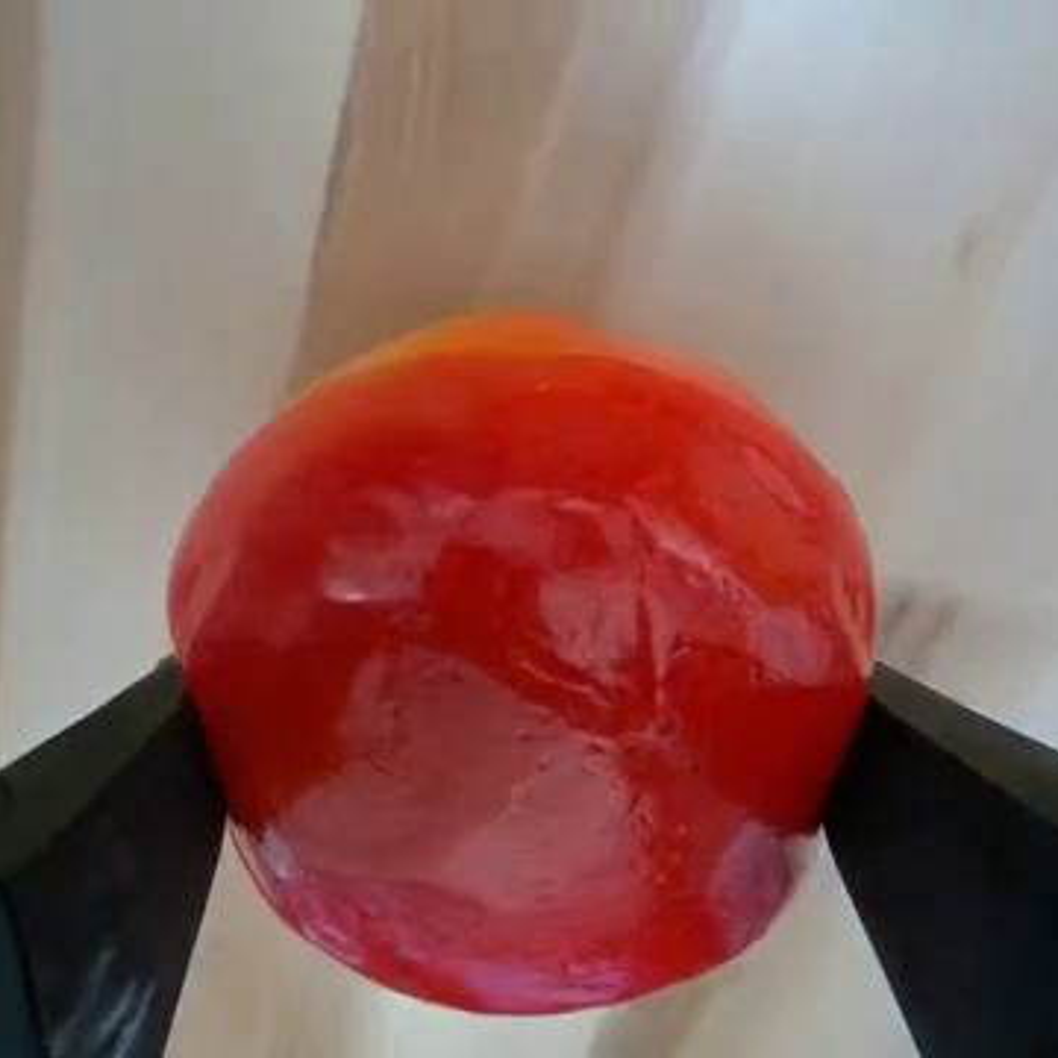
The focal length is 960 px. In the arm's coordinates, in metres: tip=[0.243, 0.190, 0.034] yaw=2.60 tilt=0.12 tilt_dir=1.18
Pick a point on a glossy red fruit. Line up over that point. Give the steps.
Glossy red fruit: pixel (524, 598)
Where the gripper would land: (524, 699)
Offset right in the image ≈ -0.004 m
Offset up in the image ≈ 0.027 m
Image right, in the arm's axes = (cos(yaw), sin(yaw)) = (cos(2.60), sin(2.60)) = (-0.857, 0.516)
Image up, in the arm's axes = (-sin(yaw), cos(yaw)) = (-0.516, -0.857)
Move = offset right * image right + offset up * image up = -0.004 * (-0.857, 0.516) + 0.027 * (-0.516, -0.857) = (-0.011, -0.025) m
New position = tip + move = (0.243, 0.190) + (-0.011, -0.025) = (0.232, 0.165) m
Distance to move = sqrt((-0.011)^2 + (-0.025)^2) = 0.027 m
Already lined up (within 0.02 m)? 0.027 >= 0.02, so no
